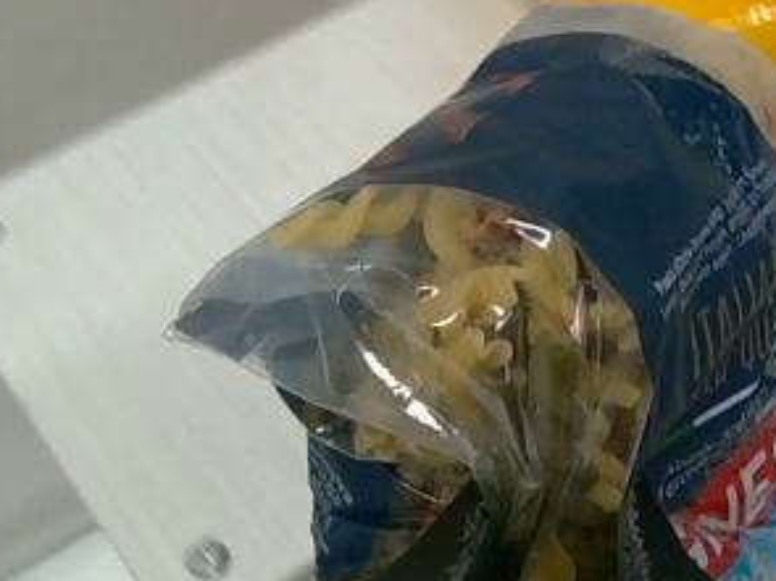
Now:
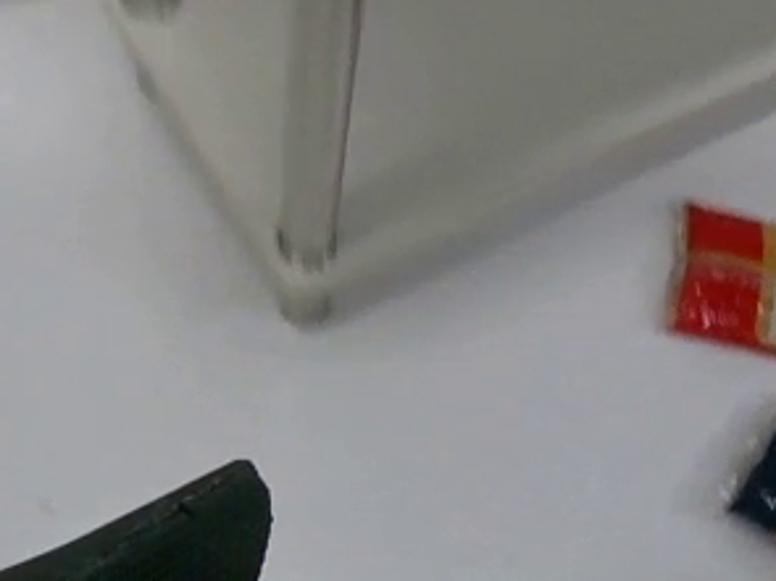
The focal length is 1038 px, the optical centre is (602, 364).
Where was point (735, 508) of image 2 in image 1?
out of view
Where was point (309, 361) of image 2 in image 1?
out of view
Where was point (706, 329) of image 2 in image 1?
out of view
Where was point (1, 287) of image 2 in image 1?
out of view
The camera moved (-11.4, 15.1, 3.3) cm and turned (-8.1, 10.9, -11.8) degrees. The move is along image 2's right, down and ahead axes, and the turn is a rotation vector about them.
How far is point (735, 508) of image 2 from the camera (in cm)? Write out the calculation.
Match in image 1: out of view, so can't triangulate
Estimated depth ≈ 54.8 cm
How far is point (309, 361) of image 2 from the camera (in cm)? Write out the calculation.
Match in image 1: out of view, so can't triangulate
Estimated depth ≈ 53.7 cm
